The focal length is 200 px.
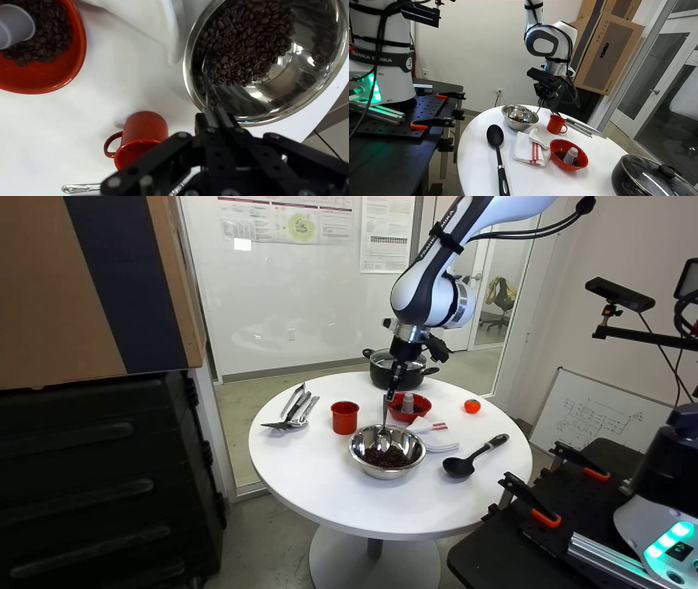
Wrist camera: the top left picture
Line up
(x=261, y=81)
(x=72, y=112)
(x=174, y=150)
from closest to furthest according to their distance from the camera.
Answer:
1. (x=174, y=150)
2. (x=261, y=81)
3. (x=72, y=112)

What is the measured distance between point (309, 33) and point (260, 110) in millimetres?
116

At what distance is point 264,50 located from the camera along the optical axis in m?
0.293

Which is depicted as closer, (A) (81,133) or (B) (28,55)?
(B) (28,55)

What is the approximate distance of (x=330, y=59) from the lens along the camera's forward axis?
24.6 cm

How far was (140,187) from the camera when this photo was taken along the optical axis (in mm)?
87

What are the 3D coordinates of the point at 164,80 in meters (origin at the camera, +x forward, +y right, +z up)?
(0.332, -0.016, 0.029)

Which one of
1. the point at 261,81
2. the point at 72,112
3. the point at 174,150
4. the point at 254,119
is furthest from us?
the point at 72,112

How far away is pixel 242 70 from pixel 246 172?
0.231 metres

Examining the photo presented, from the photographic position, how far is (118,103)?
13.69 inches

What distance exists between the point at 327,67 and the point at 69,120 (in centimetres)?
39.8

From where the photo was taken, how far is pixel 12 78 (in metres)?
0.263

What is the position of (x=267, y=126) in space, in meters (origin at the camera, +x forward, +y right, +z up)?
(0.396, 0.181, -0.057)

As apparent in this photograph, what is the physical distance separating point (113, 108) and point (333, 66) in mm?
322

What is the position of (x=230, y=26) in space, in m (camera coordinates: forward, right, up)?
(0.269, 0.074, 0.095)

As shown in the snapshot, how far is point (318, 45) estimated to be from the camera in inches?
9.99

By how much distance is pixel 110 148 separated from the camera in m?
0.398

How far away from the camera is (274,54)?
0.293m

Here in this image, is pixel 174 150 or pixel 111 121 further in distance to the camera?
pixel 111 121

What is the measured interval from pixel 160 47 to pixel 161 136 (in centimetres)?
13.5

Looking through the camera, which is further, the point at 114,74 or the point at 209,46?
the point at 114,74

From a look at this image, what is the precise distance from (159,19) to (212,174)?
19.9 cm

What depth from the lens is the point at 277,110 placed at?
0.279m
